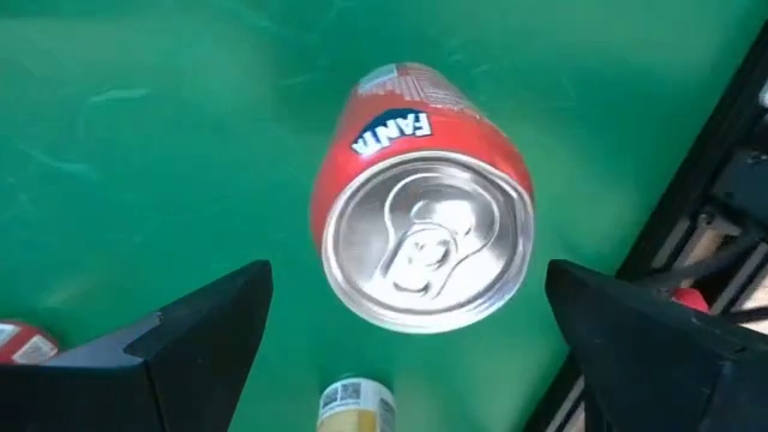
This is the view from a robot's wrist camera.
From the end effector fingertips to the red Fanta can @ (423, 245) it is 0.012 meters.
